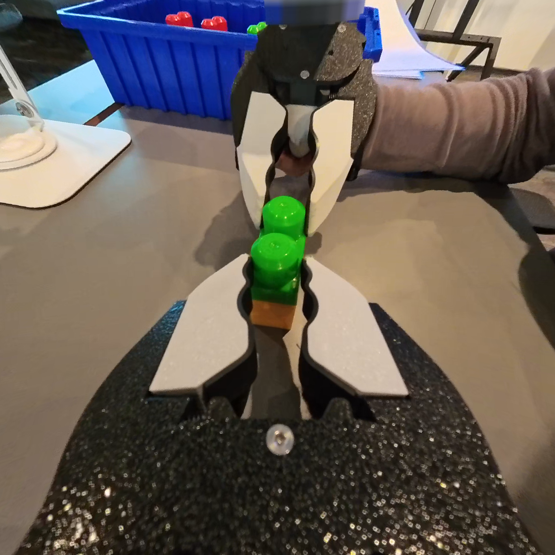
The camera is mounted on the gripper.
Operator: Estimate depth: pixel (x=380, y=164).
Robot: The depth is 27.0 centimetres.
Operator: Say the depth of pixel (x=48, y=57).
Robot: About 246.3 centimetres from the camera.
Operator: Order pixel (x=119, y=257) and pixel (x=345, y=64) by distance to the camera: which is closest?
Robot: Pixel (x=345, y=64) is closer.
